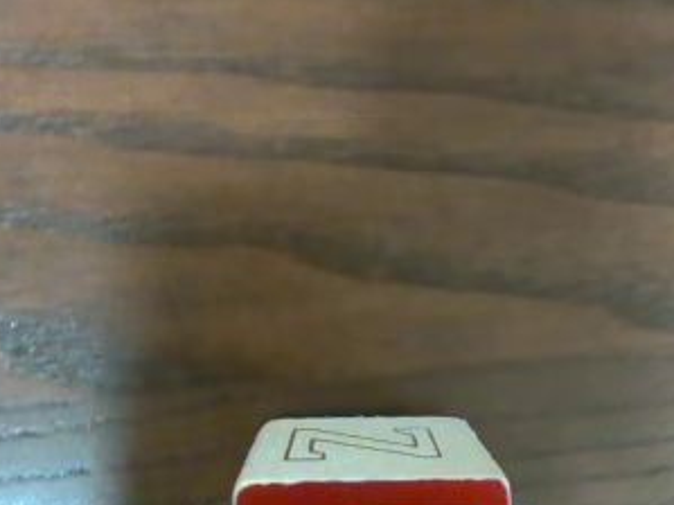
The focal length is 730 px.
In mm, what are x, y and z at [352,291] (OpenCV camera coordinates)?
(3, 6, 111)

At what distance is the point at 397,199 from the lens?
11.2 cm

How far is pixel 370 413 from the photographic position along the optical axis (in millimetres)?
111

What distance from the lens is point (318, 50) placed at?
111mm

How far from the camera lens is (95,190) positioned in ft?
0.35

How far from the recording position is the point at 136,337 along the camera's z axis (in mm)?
107

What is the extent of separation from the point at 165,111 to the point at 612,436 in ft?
0.28

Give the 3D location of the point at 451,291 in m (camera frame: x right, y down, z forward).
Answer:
(0.018, 0.006, 0.112)

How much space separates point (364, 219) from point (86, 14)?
0.05 metres

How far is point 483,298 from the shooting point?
0.11 meters

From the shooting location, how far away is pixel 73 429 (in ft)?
0.35

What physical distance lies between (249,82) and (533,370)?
0.06 meters

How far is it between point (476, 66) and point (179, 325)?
60 millimetres

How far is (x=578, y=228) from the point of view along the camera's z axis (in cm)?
11.5

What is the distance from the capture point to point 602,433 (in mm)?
115

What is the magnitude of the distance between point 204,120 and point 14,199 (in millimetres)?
29

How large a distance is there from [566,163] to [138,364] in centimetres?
7.2

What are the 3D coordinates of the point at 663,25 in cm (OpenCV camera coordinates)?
(5.2, -3.6, 11.7)
